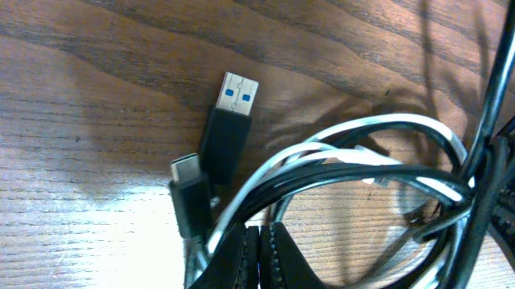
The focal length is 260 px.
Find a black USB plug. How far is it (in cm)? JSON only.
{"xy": [228, 127], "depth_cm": 9.4}
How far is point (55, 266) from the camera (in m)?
0.096
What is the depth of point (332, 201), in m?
0.126
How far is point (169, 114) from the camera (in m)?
0.089
